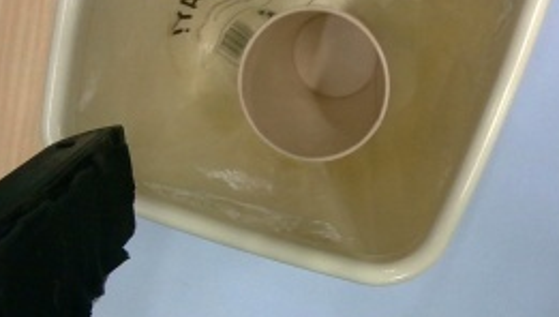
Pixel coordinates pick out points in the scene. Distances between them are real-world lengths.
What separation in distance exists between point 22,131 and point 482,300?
364 mm

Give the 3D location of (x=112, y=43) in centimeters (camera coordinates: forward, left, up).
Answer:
(20.0, 7.0, 4.9)

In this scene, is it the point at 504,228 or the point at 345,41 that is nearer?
the point at 345,41

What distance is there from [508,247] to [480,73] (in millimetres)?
196

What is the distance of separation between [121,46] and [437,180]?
148 mm

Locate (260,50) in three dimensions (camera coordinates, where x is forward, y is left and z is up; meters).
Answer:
(0.269, 0.011, 0.063)

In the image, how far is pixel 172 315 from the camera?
37.3 cm

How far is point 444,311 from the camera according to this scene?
33.9cm

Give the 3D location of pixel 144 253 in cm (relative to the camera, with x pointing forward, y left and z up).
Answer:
(36.1, 10.0, -7.0)

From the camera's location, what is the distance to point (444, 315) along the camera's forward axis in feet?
1.115

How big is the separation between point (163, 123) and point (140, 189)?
75mm

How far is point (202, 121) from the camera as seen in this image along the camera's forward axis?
0.274 m

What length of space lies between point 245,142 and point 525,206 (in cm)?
19.7

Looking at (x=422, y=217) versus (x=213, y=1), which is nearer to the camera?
(x=422, y=217)

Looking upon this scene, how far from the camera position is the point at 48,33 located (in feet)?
1.113

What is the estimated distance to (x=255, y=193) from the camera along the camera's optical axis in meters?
0.212

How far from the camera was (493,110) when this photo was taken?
0.152 meters

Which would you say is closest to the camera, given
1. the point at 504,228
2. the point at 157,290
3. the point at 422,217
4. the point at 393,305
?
the point at 422,217

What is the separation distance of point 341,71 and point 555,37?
0.136 m

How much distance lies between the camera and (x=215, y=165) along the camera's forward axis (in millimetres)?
230

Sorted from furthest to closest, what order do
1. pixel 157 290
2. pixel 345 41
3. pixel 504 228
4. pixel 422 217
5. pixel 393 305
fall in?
1. pixel 157 290
2. pixel 393 305
3. pixel 504 228
4. pixel 345 41
5. pixel 422 217

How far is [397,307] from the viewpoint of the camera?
343 millimetres

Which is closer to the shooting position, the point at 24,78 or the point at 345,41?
the point at 345,41
